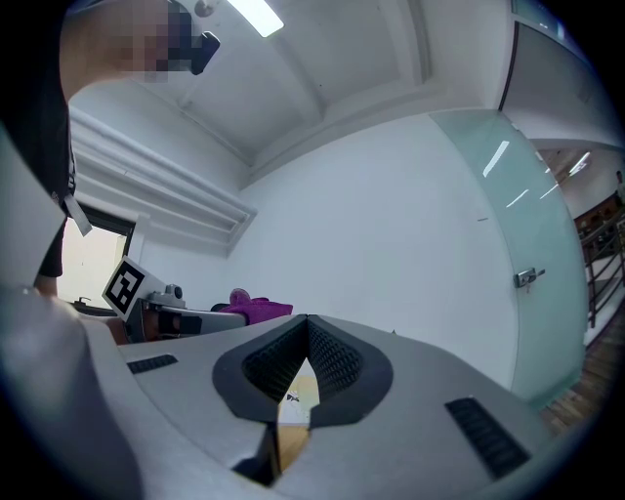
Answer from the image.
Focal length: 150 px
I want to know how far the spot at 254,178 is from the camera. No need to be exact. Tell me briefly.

Roughly 7 ft.

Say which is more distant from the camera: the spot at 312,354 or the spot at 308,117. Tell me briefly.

The spot at 308,117.

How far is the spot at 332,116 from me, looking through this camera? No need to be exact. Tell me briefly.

Approximately 5 ft.

